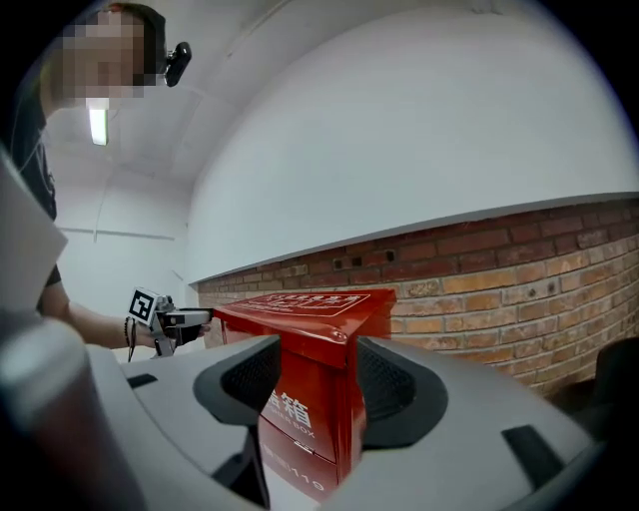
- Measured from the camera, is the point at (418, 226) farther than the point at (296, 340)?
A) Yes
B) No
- A)
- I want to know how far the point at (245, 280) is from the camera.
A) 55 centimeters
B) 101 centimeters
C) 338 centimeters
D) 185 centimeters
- B)
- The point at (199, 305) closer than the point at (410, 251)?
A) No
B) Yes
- A)
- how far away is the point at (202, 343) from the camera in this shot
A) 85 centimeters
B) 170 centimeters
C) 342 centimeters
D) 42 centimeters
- B)
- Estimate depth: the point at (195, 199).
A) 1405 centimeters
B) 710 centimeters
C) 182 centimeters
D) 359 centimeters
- C)
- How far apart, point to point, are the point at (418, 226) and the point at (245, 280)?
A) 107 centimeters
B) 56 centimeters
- A)
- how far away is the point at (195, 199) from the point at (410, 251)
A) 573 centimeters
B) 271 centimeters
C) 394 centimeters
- B)
